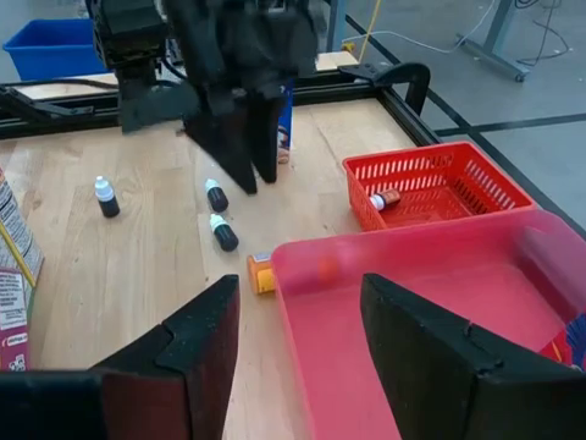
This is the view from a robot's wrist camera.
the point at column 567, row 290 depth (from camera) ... 34.9 centimeters
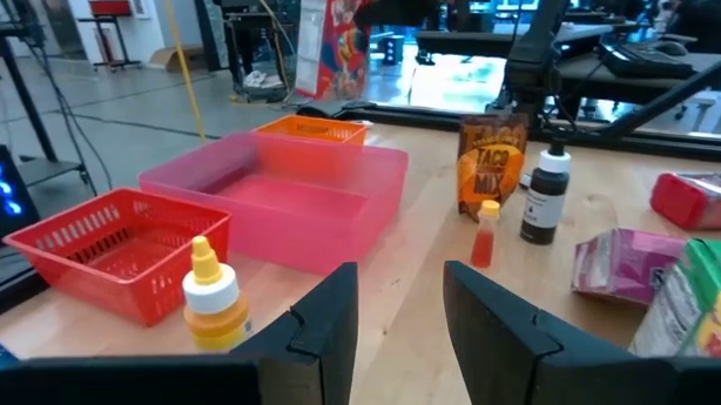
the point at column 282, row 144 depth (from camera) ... 53.0 centimeters
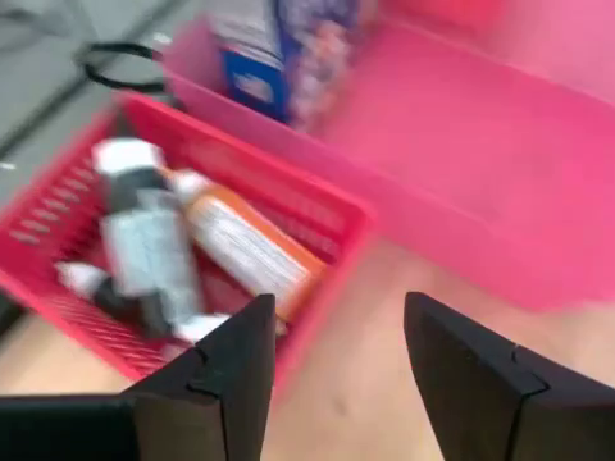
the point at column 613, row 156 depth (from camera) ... 26.0 centimeters
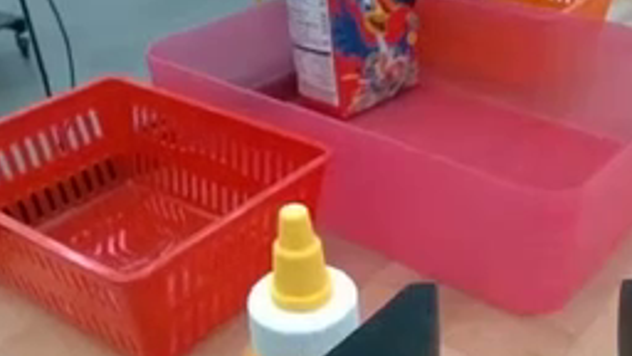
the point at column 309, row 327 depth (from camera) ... 19.0 centimeters
